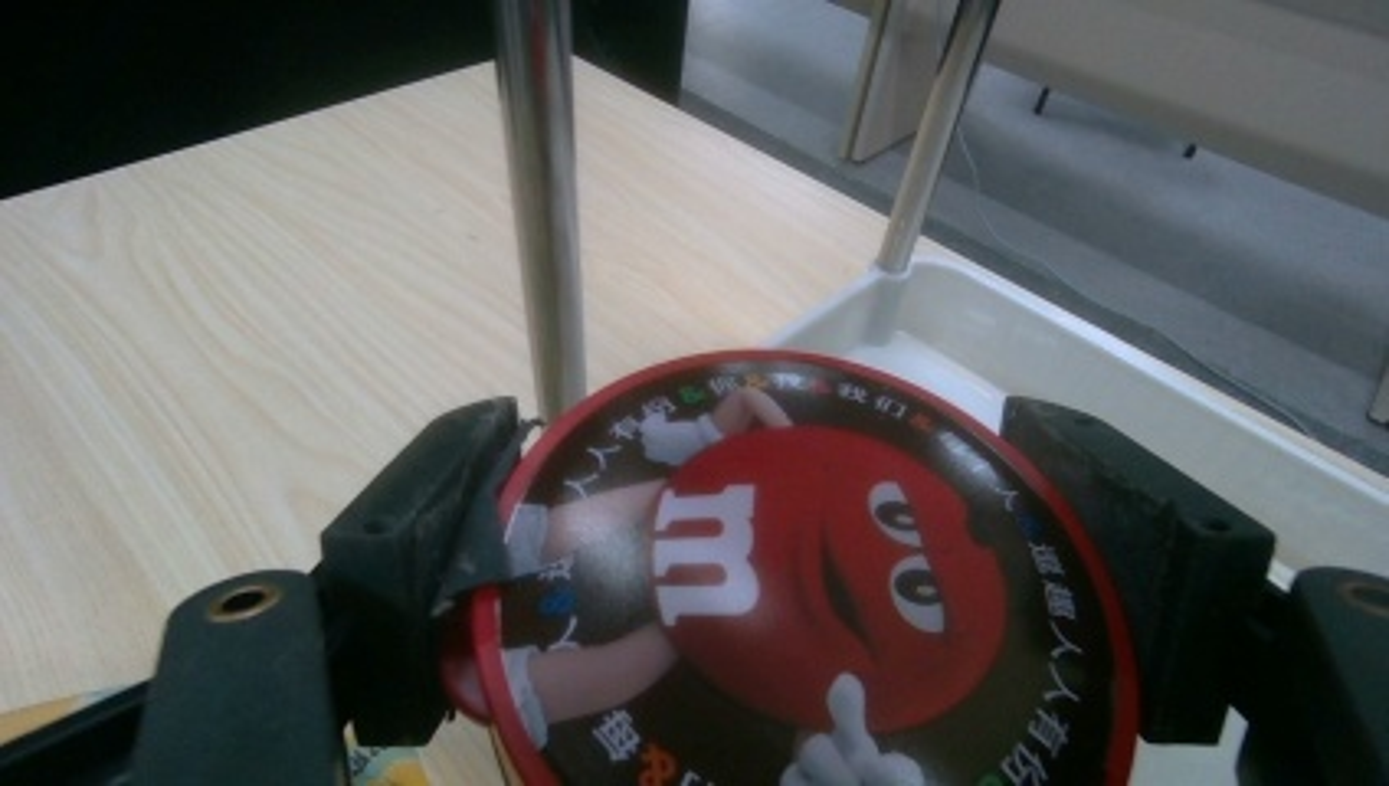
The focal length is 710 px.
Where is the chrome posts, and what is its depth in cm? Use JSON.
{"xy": [542, 181], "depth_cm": 12.4}
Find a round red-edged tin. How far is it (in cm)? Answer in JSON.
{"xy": [804, 574], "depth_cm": 7.5}
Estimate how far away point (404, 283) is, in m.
0.36
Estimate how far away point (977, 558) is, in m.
0.08
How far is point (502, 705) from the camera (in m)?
0.06
